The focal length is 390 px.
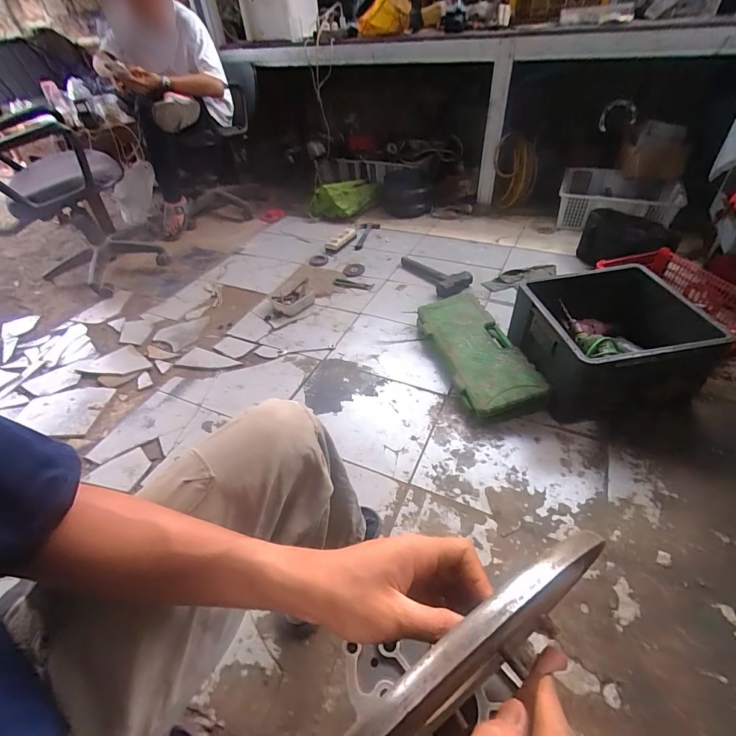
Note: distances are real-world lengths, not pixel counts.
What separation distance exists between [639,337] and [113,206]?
92.29 inches

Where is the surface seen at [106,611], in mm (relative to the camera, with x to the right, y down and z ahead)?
(-217, 202, 320)

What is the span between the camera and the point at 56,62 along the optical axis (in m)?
1.910

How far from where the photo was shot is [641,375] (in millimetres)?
949

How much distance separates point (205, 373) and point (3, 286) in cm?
114.0

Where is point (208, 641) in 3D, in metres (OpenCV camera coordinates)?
(-0.148, 0.253, 0.358)

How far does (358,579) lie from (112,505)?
20.8cm

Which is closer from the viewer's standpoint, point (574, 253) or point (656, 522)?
point (656, 522)

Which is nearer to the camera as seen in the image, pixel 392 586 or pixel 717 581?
pixel 392 586

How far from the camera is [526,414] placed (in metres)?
1.007

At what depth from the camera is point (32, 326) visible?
4.704 feet

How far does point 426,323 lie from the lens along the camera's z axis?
1.254 m

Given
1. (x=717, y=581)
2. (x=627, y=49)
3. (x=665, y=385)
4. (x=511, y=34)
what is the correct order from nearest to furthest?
1. (x=717, y=581)
2. (x=665, y=385)
3. (x=627, y=49)
4. (x=511, y=34)

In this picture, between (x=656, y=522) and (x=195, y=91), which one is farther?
(x=195, y=91)

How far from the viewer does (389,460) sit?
0.944 m

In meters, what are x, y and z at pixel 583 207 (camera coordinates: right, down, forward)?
(0.938, -0.698, 1.679)

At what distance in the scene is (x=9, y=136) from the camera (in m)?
1.679

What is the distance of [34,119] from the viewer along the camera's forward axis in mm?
1568

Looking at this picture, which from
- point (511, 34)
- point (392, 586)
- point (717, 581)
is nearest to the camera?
point (392, 586)

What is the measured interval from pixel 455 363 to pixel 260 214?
1456 mm

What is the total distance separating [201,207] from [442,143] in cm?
135.1

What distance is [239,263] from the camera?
167.7 centimetres

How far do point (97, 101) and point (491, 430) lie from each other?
207.5 centimetres
